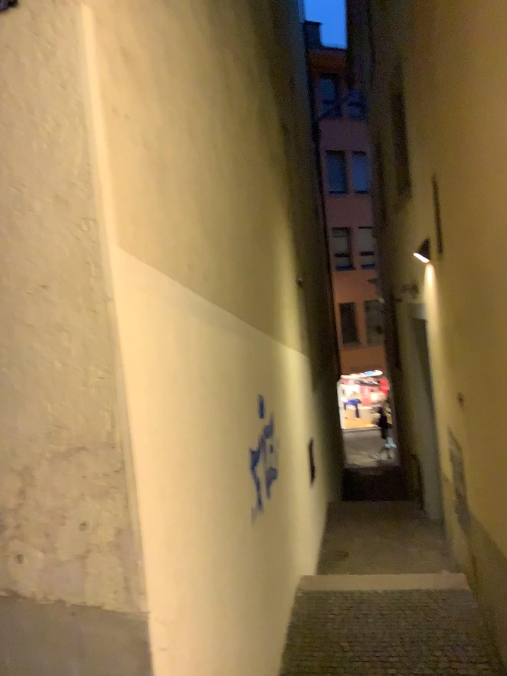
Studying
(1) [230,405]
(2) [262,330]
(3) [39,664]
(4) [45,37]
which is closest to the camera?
(4) [45,37]

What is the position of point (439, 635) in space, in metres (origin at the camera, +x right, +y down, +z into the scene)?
(1.24, 1.98, 4.10)

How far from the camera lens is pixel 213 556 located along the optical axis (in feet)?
7.98

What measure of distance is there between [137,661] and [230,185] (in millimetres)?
2375

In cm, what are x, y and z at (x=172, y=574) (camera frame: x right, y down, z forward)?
(-26, 75, 195)

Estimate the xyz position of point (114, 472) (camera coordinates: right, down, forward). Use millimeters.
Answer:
(-391, 380, 1735)

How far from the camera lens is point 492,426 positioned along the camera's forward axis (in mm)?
3624

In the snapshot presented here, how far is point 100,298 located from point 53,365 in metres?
0.24

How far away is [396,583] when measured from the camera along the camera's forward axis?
495 cm

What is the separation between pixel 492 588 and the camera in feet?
12.5

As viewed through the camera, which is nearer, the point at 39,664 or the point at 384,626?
the point at 39,664

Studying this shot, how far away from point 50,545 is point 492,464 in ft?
9.18

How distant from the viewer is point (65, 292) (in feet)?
5.65

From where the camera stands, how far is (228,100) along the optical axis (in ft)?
11.1

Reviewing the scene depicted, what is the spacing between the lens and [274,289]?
473 cm

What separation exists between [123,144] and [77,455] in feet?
3.01

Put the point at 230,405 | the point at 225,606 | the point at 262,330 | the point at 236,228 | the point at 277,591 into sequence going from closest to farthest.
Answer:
the point at 225,606 → the point at 230,405 → the point at 236,228 → the point at 277,591 → the point at 262,330

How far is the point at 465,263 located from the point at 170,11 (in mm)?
1931

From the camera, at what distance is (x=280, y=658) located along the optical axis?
3889 mm

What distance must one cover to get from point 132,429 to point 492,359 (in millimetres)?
2434

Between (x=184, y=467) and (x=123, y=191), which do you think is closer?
(x=123, y=191)

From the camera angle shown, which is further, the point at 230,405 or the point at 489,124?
the point at 230,405

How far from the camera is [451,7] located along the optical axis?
322cm
